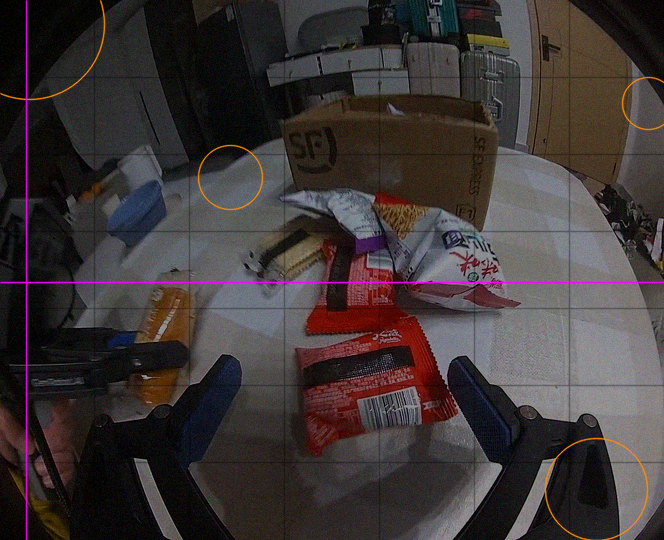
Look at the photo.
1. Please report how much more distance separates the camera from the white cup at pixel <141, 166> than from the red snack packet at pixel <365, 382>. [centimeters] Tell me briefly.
Around 56.6 cm, I think.
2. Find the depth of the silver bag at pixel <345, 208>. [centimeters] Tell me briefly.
Roughly 18.8 cm from the viewpoint.
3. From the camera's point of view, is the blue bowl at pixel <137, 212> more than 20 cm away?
yep
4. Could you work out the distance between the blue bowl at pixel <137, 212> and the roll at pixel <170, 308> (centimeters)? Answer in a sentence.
The distance is about 44.9 cm.
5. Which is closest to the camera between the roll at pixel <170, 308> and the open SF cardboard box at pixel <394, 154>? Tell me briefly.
the roll
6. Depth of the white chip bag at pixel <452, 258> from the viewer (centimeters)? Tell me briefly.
Close to 13.1 cm.
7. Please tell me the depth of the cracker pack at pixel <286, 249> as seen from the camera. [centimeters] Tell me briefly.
Roughly 22.6 cm.
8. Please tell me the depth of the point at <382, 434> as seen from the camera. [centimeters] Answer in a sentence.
That's 12.7 cm.
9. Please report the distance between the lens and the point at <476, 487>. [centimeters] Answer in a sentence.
I'd say 9.4 cm.
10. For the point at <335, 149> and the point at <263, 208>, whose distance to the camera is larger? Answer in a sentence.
The farther one is the point at <263, 208>.
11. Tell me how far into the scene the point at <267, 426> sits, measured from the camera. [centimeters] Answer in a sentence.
I'd say 14.0 cm.
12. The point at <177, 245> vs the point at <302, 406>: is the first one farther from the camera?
yep
